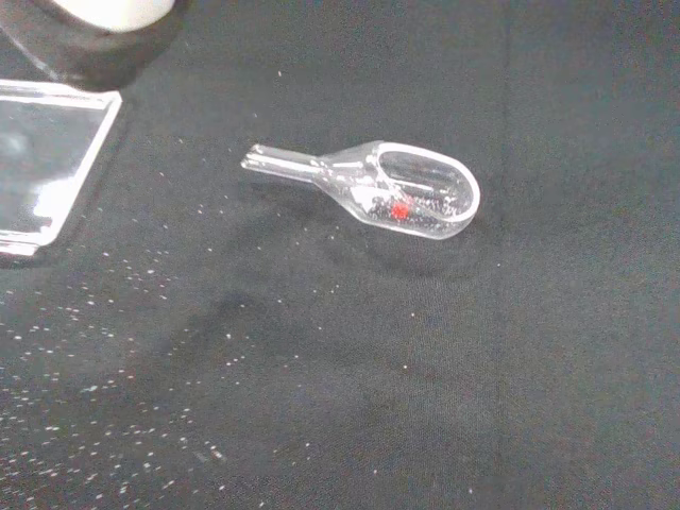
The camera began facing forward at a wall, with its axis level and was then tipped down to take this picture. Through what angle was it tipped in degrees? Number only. 55
